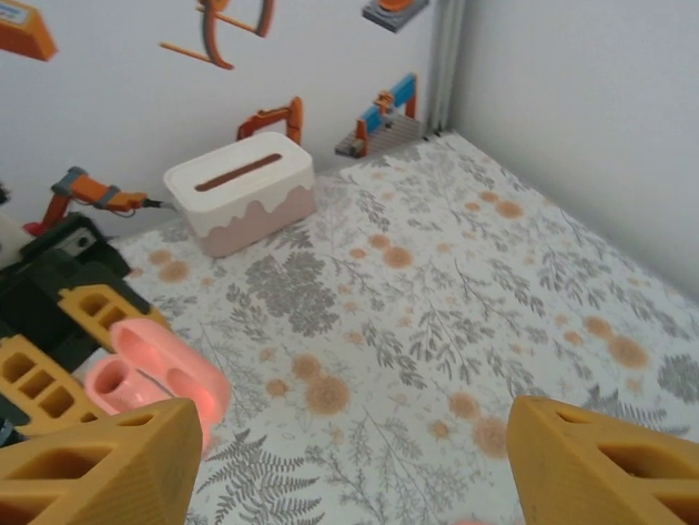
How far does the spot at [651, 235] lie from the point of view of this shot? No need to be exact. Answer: 23 in, roughly.
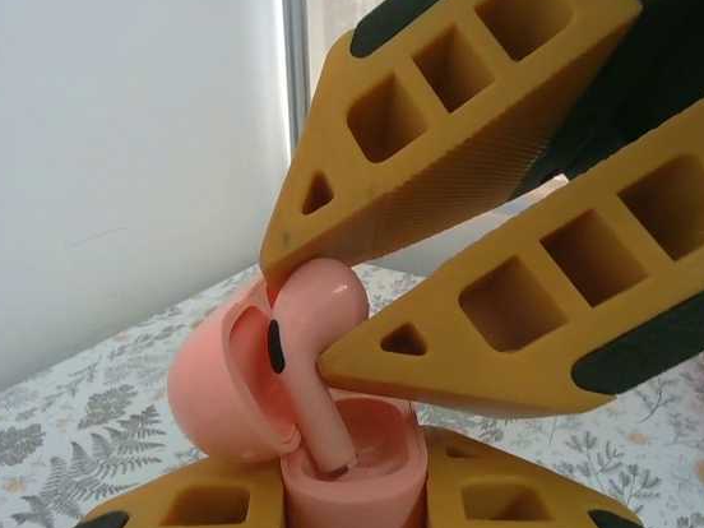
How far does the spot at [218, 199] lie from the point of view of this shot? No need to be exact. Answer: 33 in, roughly.
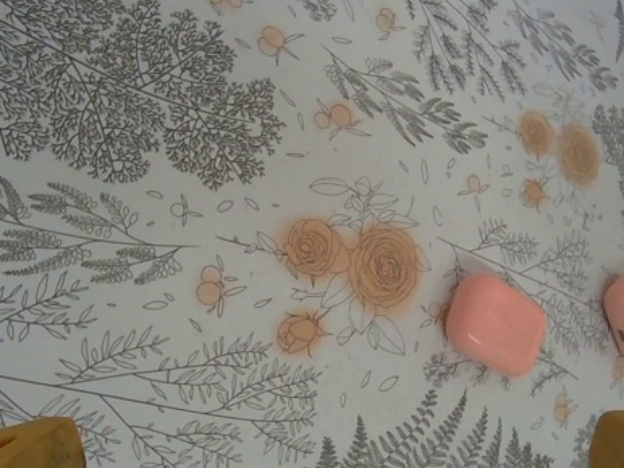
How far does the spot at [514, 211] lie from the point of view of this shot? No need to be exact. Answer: 12 in, roughly.
